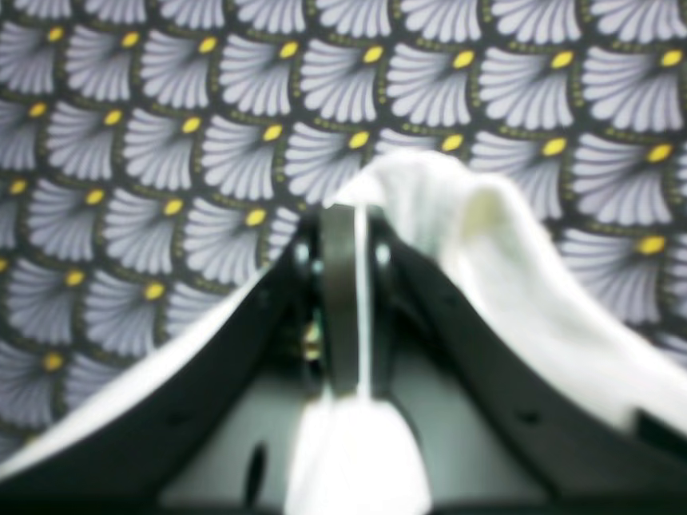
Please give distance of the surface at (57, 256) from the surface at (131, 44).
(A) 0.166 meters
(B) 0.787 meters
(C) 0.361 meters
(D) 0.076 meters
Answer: D
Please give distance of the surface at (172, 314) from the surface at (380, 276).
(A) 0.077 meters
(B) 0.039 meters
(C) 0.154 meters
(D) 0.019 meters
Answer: A
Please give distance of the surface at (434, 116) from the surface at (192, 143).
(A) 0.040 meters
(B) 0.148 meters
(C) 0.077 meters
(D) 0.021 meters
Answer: C
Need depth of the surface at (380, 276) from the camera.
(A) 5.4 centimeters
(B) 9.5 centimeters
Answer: B
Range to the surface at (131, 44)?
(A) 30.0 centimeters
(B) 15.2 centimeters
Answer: B
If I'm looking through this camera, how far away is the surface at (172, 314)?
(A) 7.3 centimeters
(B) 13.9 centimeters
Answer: B
